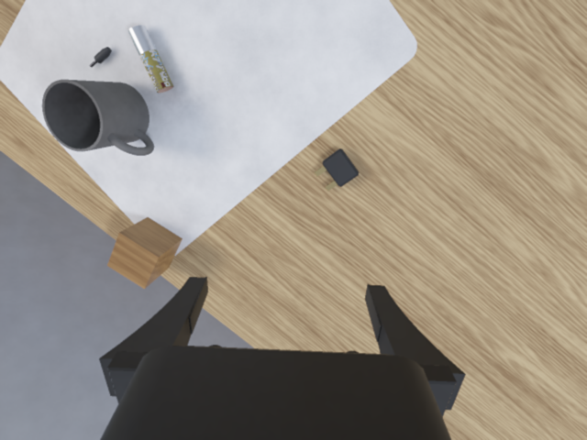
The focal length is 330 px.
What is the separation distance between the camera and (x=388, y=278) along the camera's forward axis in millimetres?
433

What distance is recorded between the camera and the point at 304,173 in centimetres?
40.7

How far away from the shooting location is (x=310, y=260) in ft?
1.469

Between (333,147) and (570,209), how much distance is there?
26.8cm

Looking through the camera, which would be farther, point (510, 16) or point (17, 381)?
point (17, 381)

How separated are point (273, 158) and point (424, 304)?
0.276 meters

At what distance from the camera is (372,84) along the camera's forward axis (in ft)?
1.168

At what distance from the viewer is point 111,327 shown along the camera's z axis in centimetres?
74.7

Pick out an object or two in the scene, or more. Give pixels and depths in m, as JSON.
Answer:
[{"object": "charger", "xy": [338, 169], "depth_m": 0.382}, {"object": "block", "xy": [144, 251], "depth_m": 0.426}, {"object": "plug", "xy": [101, 56], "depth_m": 0.399}, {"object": "mug", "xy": [83, 120], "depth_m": 0.410}, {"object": "battery", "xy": [150, 58], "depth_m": 0.377}]

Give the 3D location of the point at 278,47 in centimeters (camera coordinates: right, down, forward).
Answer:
(-1.7, -19.1, 36.3)

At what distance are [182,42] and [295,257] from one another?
298mm

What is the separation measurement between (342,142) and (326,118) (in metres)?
0.033

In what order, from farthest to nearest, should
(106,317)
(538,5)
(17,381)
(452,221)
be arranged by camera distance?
(106,317)
(17,381)
(452,221)
(538,5)

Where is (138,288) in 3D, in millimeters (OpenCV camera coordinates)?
(-410, 180, 865)

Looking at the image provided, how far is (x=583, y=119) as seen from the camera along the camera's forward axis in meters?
0.327

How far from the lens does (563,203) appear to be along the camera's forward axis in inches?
14.07

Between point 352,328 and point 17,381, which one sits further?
point 17,381

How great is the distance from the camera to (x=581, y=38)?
30.6 cm
